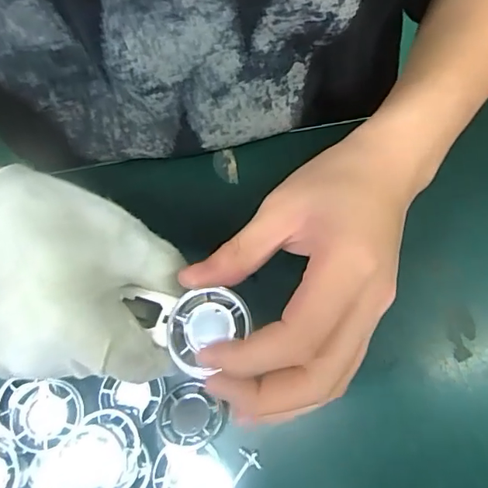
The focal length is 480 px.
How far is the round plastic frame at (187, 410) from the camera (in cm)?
28.6
